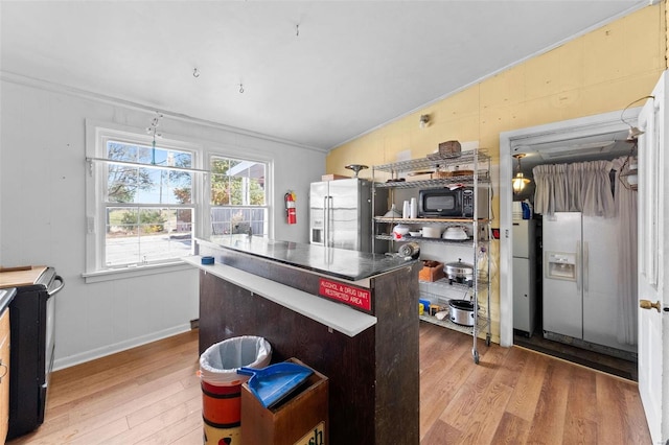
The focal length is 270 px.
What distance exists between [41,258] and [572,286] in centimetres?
512

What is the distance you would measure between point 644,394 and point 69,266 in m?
4.56

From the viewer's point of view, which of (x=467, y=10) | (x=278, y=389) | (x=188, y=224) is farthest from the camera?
(x=188, y=224)

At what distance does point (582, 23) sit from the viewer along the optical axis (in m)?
2.15

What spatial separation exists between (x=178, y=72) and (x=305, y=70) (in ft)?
3.49

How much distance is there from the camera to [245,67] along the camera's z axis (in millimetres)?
2256

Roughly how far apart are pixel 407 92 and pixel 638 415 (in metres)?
3.19

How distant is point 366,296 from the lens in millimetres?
1216

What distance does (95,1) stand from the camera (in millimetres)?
1578

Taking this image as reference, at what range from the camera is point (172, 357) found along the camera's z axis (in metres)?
2.55

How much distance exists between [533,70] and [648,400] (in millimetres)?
2684

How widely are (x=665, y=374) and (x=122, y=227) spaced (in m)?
4.08

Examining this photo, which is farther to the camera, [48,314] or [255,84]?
[255,84]

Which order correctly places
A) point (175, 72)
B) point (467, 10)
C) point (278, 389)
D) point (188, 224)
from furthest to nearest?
1. point (188, 224)
2. point (175, 72)
3. point (467, 10)
4. point (278, 389)

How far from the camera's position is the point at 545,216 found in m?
3.08

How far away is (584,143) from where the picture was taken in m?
2.75

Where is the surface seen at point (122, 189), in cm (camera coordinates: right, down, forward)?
(-216, -34, 275)

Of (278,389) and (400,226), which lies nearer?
(278,389)

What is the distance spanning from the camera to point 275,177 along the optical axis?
12.8ft

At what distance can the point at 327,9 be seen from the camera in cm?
178

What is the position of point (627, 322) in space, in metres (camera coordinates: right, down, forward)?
(2.85, 0.97, 2.61)

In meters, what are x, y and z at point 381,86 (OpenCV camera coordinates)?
(0.48, -1.41, 2.79)

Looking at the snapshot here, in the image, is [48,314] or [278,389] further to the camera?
[48,314]
